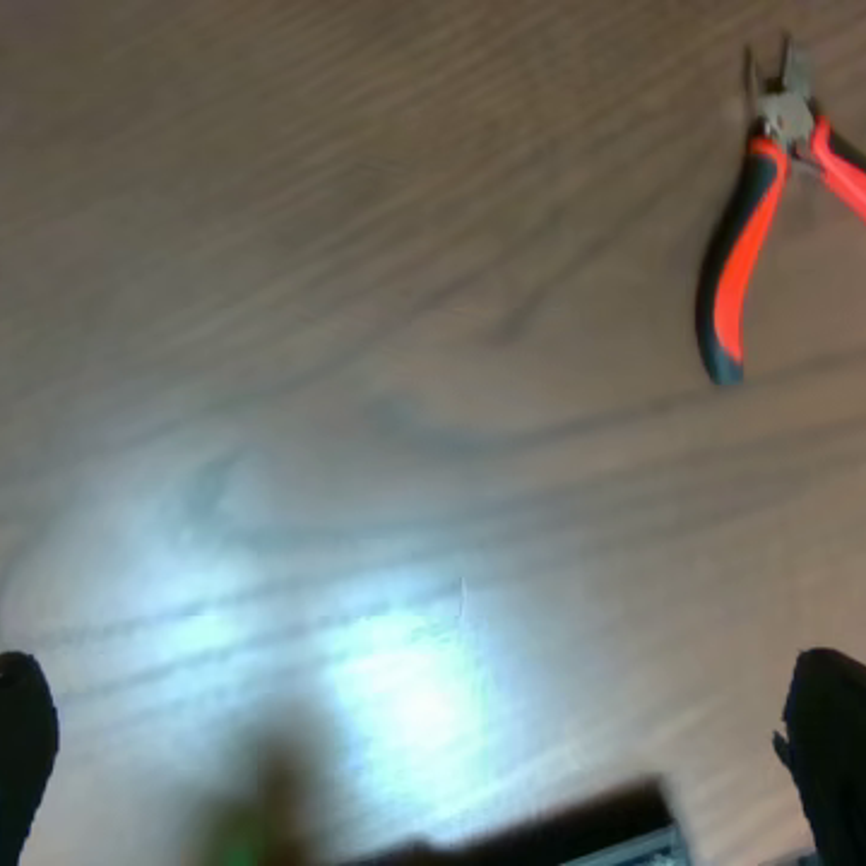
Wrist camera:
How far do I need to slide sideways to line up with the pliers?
Just about 12.6 centimeters to the right.
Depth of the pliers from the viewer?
Approximately 25.4 centimeters.
